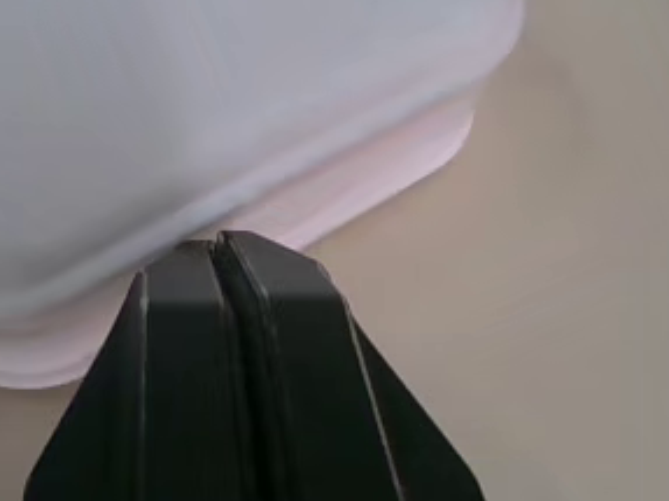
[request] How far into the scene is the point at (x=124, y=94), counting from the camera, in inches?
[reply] Roughly 3.9 inches.
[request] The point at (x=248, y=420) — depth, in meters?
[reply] 0.065 meters or so.
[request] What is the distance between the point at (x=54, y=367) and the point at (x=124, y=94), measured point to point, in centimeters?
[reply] Best guess: 3.3 centimeters.
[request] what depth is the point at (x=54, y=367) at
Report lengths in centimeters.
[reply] Approximately 10.6 centimeters.
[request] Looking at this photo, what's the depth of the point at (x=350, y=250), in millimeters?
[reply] Close to 132 millimeters.
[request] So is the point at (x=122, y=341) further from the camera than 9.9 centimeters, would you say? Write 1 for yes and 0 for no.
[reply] 0
